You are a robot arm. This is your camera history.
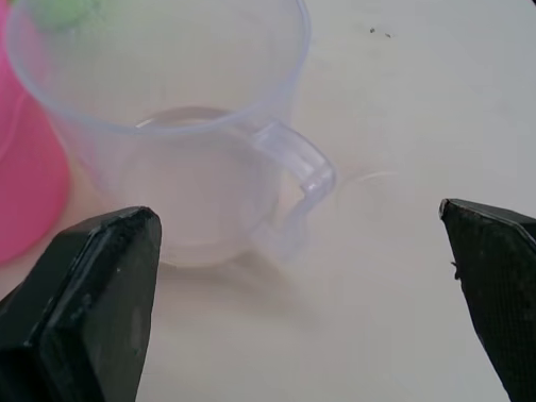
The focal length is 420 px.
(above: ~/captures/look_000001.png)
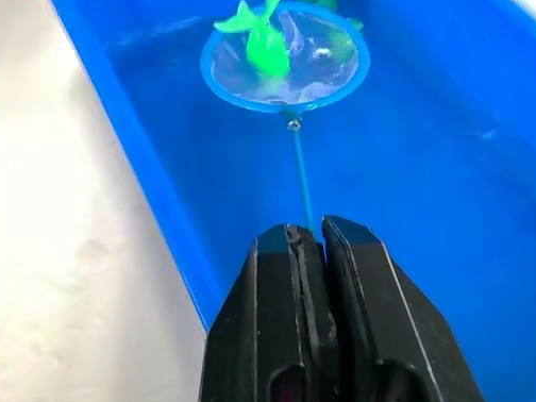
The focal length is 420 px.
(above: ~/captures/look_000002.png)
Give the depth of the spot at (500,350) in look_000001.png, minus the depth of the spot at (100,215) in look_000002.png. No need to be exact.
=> -0.17 m
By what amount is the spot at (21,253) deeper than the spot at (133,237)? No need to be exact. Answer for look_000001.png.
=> 0.12 m
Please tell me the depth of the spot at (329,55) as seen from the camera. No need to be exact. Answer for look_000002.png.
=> 0.20 m
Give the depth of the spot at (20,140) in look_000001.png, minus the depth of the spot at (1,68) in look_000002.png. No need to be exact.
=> -0.16 m
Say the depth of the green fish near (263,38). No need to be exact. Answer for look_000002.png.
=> 0.19 m
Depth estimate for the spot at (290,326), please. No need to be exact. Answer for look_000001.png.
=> 0.19 m
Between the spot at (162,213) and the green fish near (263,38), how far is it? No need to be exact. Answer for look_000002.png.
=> 0.09 m
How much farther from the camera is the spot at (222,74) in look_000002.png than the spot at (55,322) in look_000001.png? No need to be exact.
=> 0.14 m
